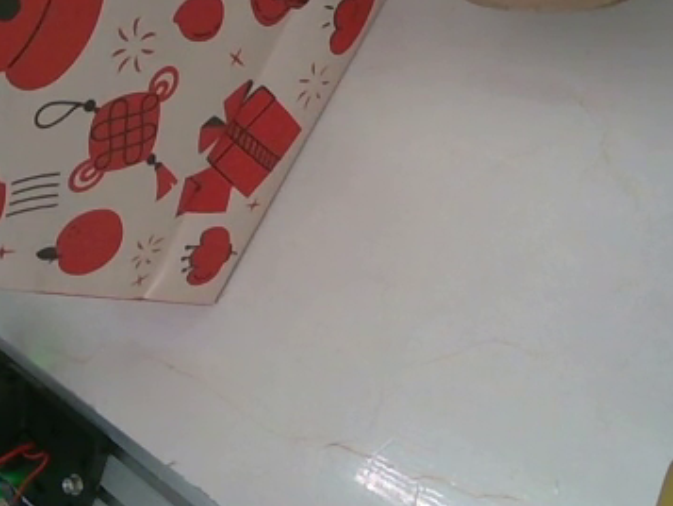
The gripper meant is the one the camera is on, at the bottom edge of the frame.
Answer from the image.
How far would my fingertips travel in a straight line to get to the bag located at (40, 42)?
22.7 cm
